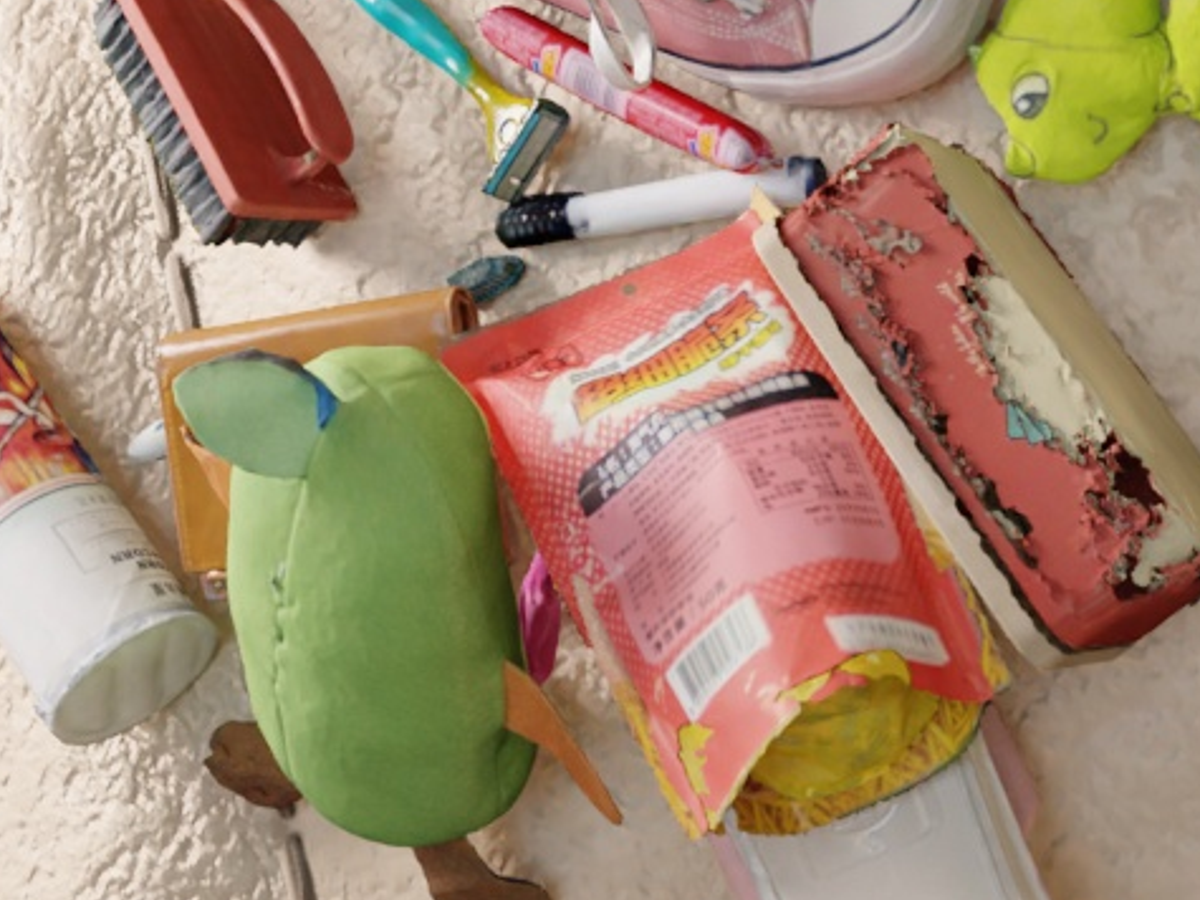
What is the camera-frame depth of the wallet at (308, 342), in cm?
86.6
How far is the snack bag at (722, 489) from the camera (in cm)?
73.9
